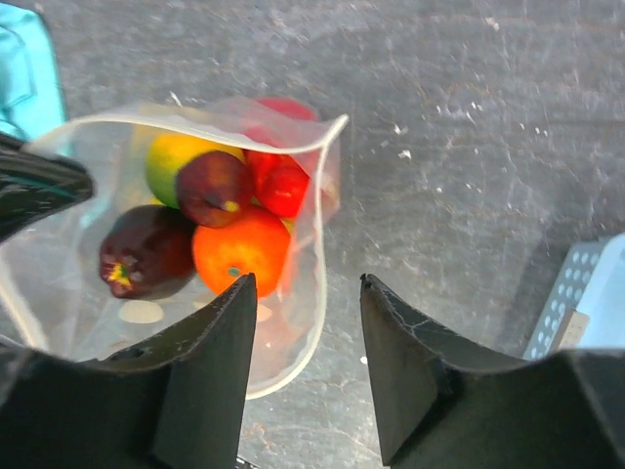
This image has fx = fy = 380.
**Question:** Suppose the image is mirrored across its vertical midline. Is the blue basket at pixel (589, 283) then right or left of centre? Answer in JSON.
**Answer:** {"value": "left"}

**Question:** Which side of centre would the blue basket at pixel (589, 283) appear on in a copy of this photo wrongly mirrored left-to-right twice, left or right? Answer in JSON.
**Answer:** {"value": "right"}

